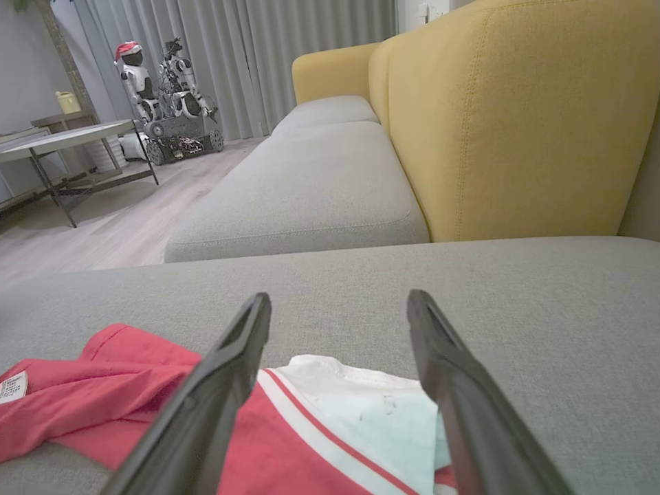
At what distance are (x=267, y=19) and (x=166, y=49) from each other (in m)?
0.978

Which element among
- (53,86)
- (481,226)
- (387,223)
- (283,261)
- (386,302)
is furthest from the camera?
(53,86)

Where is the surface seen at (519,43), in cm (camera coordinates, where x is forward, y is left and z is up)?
(46.7, -25.6, 27.5)

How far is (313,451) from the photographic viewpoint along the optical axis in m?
0.182

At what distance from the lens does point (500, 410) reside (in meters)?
0.066

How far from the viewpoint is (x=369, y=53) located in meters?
2.618

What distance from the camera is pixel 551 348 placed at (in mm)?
277

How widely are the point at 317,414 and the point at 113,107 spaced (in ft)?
14.732

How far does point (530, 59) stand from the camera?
469 mm

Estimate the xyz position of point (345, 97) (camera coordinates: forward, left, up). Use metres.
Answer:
(2.646, -0.118, 1.130)

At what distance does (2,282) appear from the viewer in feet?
4.766

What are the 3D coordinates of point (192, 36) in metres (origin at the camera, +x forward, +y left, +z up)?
(3.444, 1.348, 2.065)

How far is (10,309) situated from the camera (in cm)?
47.8

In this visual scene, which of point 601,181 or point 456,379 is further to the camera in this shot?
point 601,181

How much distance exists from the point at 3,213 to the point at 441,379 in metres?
3.403

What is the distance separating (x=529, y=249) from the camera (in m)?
0.436

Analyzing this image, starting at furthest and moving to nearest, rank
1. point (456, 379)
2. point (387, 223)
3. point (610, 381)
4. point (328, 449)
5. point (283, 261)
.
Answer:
1. point (387, 223)
2. point (283, 261)
3. point (610, 381)
4. point (328, 449)
5. point (456, 379)

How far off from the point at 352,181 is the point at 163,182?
2.231 m

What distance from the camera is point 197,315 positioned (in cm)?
38.2

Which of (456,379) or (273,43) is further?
(273,43)

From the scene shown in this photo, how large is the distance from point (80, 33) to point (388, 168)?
12.850 ft

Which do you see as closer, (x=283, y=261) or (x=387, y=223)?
(x=283, y=261)

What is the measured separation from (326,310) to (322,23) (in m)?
3.704
